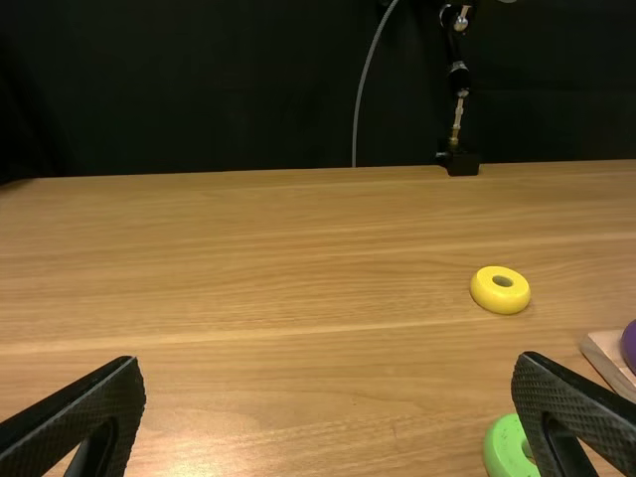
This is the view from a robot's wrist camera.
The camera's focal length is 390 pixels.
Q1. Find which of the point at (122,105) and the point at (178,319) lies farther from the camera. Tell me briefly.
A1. The point at (122,105) is more distant.

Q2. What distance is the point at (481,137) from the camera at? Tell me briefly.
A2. I'd estimate 0.716m.

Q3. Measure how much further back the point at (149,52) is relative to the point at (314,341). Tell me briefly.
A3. Roughly 0.289m.

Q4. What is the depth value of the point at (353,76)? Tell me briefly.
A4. Around 0.638m.

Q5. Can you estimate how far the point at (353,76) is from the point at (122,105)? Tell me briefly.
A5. I'd say 0.378m.

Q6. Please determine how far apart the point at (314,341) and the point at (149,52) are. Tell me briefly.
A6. 0.531m or so.

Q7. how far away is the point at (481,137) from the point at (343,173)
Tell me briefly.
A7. ~0.303m

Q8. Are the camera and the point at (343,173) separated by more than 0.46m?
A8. yes

